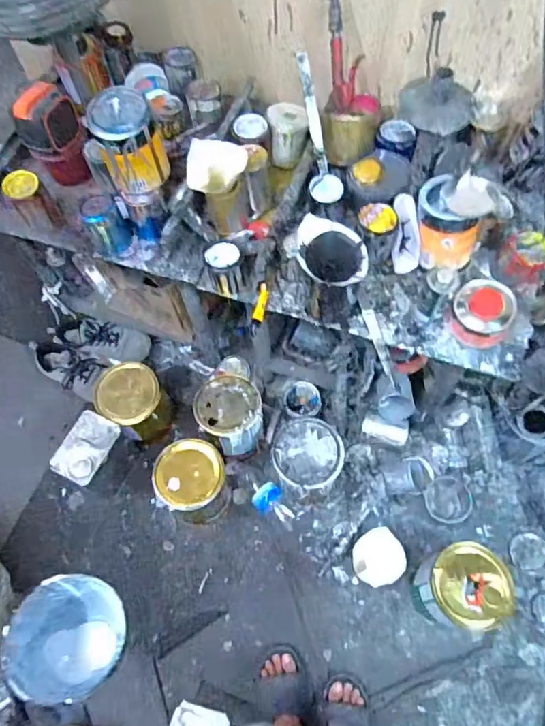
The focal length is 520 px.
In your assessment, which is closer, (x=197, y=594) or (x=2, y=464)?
(x=197, y=594)

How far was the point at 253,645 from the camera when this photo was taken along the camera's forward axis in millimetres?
1185

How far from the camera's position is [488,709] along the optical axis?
1.106 m

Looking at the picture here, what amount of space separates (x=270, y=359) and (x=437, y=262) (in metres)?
0.552

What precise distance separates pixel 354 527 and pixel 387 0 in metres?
1.080

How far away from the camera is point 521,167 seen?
38.40 inches

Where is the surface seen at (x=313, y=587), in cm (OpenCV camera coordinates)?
(9.7, 53.0, 121.8)

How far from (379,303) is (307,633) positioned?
30.51 inches

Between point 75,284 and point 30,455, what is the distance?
0.739 meters

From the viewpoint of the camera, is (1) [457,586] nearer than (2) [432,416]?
Yes

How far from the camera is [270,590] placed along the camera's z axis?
1.228 metres

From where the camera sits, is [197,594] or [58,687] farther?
[197,594]

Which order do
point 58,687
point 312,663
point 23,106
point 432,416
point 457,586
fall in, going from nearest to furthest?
point 58,687 → point 23,106 → point 457,586 → point 312,663 → point 432,416

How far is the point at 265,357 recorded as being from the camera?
1335 millimetres

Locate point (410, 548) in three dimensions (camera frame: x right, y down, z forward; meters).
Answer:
(0.335, 0.451, 1.253)

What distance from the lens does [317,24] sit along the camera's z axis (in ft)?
3.155

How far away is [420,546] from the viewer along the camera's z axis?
1249 millimetres

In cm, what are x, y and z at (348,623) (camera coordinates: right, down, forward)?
(17.4, 59.6, 118.1)

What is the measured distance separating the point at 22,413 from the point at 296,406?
0.951 meters

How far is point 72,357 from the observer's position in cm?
142.3

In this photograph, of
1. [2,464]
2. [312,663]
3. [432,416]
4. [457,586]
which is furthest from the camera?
[2,464]

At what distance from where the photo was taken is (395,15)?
36.25 inches

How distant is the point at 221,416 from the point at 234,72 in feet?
2.519
